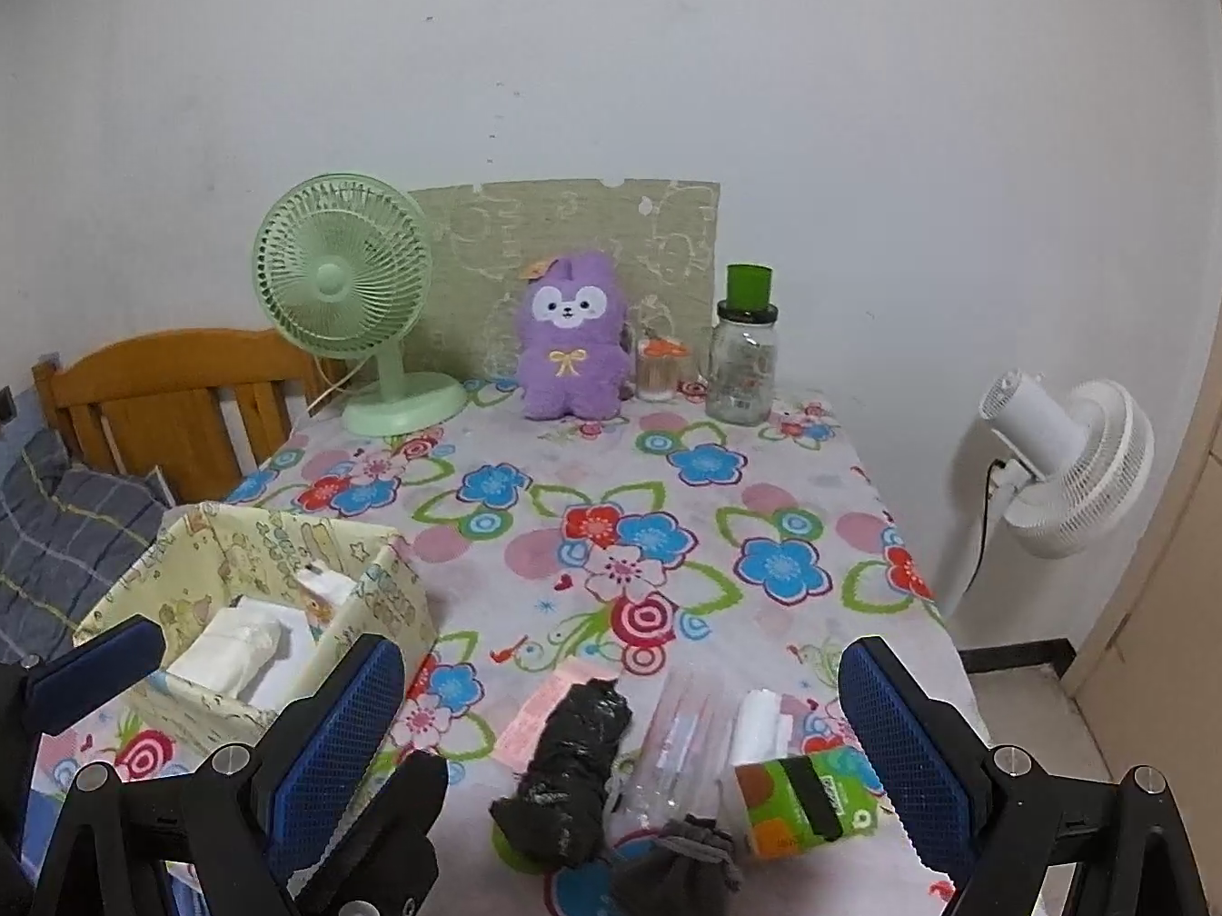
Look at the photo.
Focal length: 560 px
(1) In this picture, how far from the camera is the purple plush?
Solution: about 25.4 inches
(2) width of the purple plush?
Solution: about 5.1 inches
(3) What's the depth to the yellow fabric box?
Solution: about 11.1 inches
